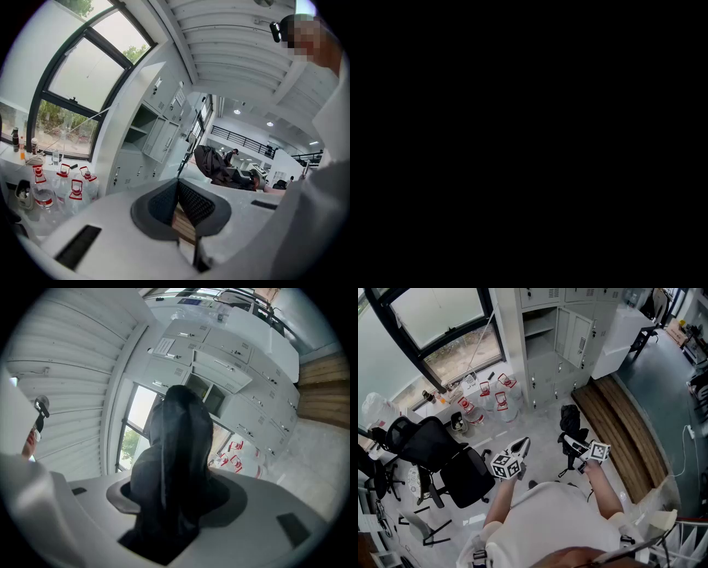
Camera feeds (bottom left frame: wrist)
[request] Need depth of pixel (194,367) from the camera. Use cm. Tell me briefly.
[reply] Pixel (194,367) is at a depth of 57.1 cm.
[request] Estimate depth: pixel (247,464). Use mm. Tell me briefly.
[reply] From the viewpoint of this photo, pixel (247,464) is 687 mm away.
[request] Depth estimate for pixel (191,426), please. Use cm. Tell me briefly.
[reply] Pixel (191,426) sits 6.8 cm from the camera.
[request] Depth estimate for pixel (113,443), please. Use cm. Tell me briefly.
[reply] In this image, the depth of pixel (113,443) is roughly 183.7 cm.
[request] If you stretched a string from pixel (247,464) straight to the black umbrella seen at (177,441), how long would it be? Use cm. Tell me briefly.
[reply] A string stretched from pixel (247,464) to the black umbrella seen at (177,441) would measure 109.8 cm.
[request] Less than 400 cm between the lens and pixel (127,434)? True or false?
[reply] true
